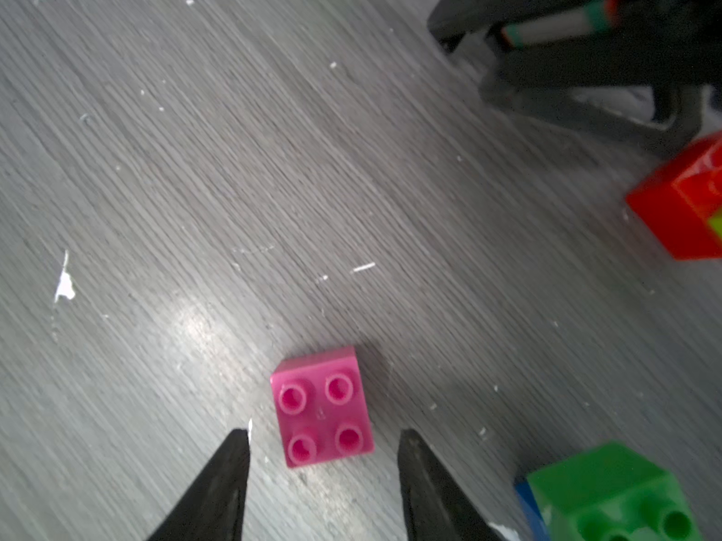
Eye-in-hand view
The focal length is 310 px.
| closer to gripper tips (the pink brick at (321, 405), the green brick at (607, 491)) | pink brick |
